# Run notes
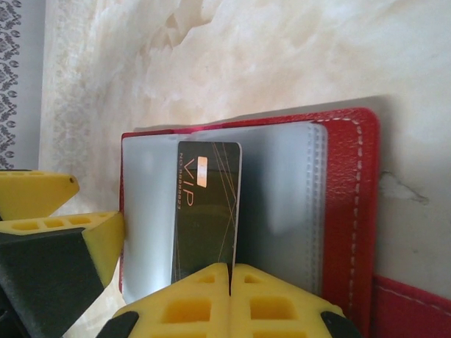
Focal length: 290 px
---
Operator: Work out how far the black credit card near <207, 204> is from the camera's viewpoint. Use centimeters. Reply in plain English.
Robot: Its depth is about 10.4 centimeters.
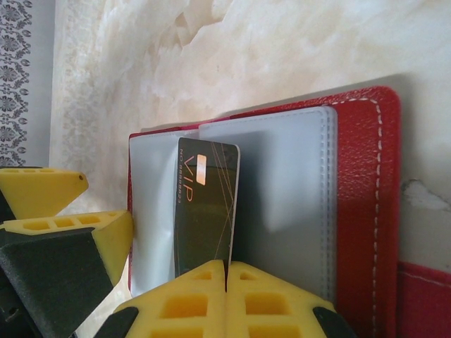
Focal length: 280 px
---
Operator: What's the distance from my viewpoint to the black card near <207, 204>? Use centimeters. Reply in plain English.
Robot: It's roughly 10.4 centimeters from the lens.
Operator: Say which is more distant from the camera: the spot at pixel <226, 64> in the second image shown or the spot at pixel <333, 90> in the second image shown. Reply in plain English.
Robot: I think the spot at pixel <226, 64> in the second image shown.
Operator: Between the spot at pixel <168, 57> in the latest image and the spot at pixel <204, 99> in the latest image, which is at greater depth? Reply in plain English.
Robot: The spot at pixel <168, 57> in the latest image is the more distant one.
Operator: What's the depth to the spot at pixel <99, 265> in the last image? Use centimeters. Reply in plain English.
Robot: The spot at pixel <99, 265> in the last image sits about 13.5 centimeters away.
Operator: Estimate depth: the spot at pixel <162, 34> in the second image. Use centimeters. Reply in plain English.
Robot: Estimated at 16.7 centimeters.
